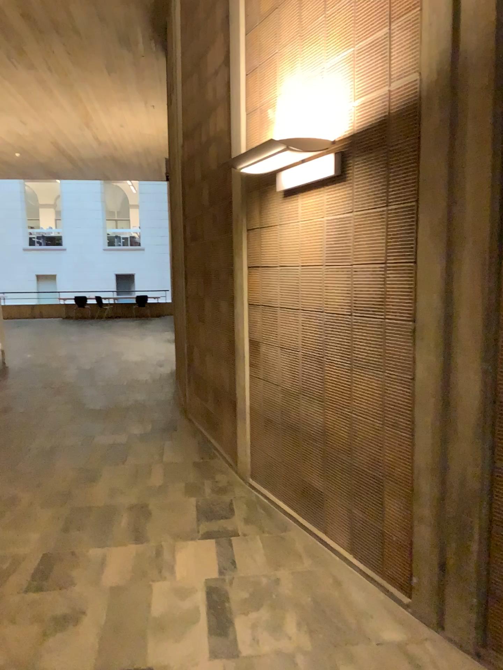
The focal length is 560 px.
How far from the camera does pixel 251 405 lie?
3959 mm

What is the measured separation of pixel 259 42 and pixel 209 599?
10.5 ft

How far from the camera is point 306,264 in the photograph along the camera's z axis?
3133mm

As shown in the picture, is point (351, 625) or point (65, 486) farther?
point (65, 486)

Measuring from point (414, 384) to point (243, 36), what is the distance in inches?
103

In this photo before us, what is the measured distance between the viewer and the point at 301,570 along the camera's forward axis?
2.84 metres

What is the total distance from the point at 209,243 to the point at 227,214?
48 centimetres

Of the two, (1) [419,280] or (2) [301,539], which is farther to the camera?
(2) [301,539]

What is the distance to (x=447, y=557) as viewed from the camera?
227cm

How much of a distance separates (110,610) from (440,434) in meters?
1.67

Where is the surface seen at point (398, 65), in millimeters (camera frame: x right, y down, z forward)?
(619, -1138, 2369)

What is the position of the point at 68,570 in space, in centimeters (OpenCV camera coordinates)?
(-95, 123, 288)

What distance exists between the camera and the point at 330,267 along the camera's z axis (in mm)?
2918

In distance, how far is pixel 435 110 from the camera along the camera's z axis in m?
2.17

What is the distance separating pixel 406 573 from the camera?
2527mm

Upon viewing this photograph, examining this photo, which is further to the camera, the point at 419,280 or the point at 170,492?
the point at 170,492

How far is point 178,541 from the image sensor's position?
316cm

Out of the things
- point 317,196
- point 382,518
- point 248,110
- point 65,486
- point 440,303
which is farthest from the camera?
point 65,486

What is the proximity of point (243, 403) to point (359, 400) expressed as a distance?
1454 millimetres

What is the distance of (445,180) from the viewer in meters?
2.16

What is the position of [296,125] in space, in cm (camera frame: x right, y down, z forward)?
(24, -116, 312)

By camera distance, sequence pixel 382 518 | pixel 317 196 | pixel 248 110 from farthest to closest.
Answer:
pixel 248 110 > pixel 317 196 > pixel 382 518

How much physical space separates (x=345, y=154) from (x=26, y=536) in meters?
2.78
